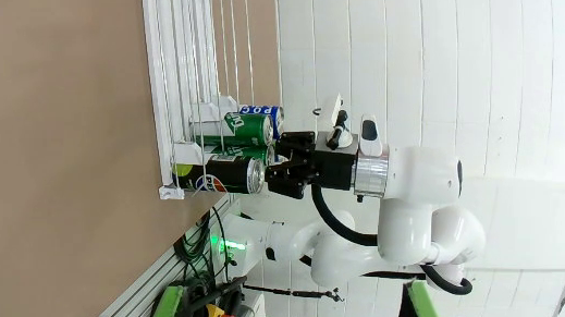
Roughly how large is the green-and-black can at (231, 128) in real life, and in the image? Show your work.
True span ≈ 12.9 cm
Edge pixels: (194, 127), (272, 130)
Apparent span = sqrt((272 - 194)^2 + (130 - 127)^2) = 78 px
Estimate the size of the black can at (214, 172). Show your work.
True span ≈ 13.5 cm
Edge pixels: (174, 170), (263, 176)
Apparent span = sqrt((263 - 174)^2 + (176 - 170)^2) = 89 px
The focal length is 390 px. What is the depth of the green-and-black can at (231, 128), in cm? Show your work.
Depth = focal length * true span / apparent span = 390 * 12.9 / 78 = 64.5 cm
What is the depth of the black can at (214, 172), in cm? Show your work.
Depth = focal length * true span / apparent span = 390 * 13.5 / 89 = 59.2 cm
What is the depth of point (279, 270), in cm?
231.8
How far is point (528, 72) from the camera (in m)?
1.573
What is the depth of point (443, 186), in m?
0.546
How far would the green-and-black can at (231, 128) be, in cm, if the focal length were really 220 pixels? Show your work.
Depth = focal length * true span / apparent span = 220 * 12.9 / 78 = 36.4 cm
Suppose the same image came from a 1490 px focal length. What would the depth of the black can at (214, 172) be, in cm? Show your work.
Depth = focal length * true span / apparent span = 1490 * 13.5 / 89 = 226.0 cm
